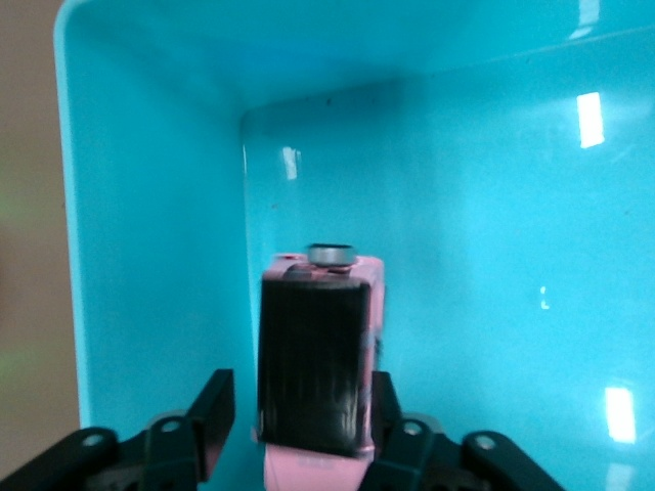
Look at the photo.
Input: I need the actual distance from the jeep @ (313, 358) to pixel (581, 239), not the on-screen one. Tell me briefly.
Output: It's about 137mm.
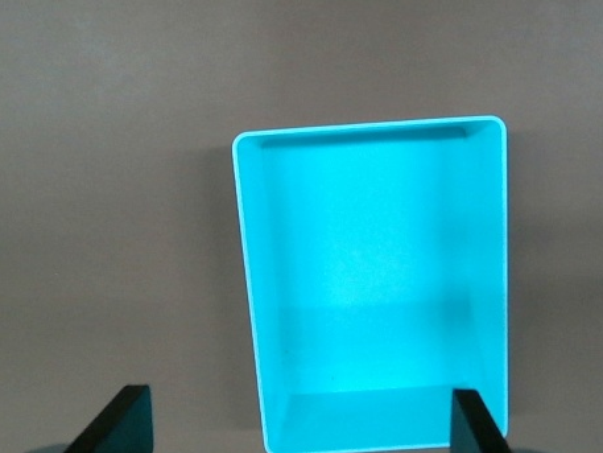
Input: I need the actual distance from pixel (599, 411) to the turquoise bin @ (370, 127), not the on-screen one. Tell me briefly.
Output: It's about 425mm.
